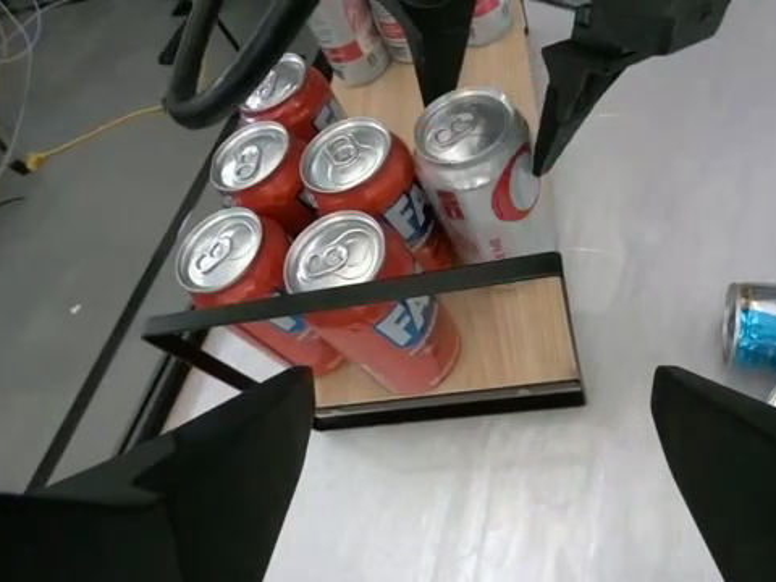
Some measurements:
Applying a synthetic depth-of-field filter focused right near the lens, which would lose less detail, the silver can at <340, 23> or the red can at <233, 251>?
The red can

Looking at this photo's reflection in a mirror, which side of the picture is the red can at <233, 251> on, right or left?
Right

